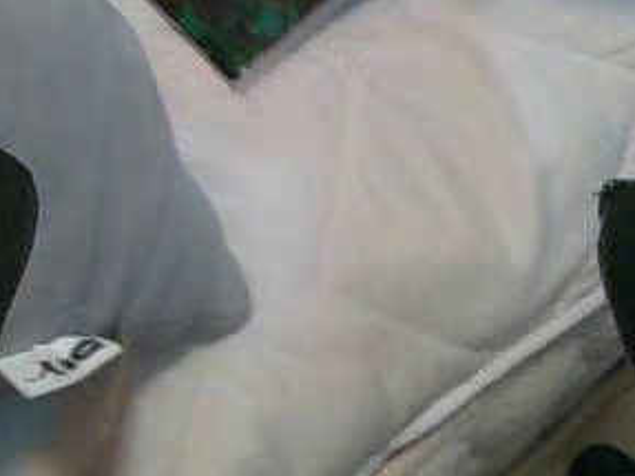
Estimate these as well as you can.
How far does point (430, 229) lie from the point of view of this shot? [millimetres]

Roughly 320 millimetres.

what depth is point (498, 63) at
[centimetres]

Roughly 34.1 centimetres.

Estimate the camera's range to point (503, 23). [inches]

Roughly 13.6 inches.

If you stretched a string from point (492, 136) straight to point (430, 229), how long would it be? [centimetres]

Roughly 4.4 centimetres.

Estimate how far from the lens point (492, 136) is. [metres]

Roughly 0.333 metres.

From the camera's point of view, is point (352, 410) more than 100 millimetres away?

Yes.

